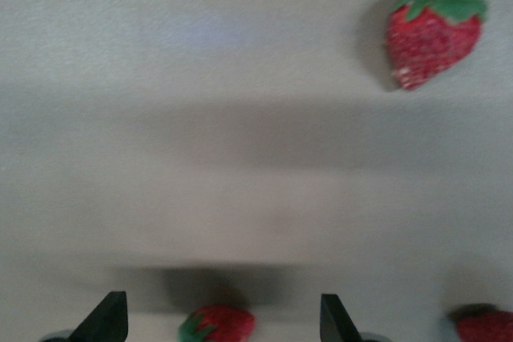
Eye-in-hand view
Question: My fingers vs the strawberry near column 434, row 29: how far apart, left to right? Give it in m. Roughly is fine.
Answer: right by 0.07 m

Question: To aim at the green leafy cap near column 453, row 1, where should the TCP go, across and up or down? Give it in m. Roughly is fine.
Answer: right by 0.08 m; up by 0.13 m

Question: depth of the strawberry near column 434, row 29
Give it in m. Roughly is fine.
Answer: 0.11 m

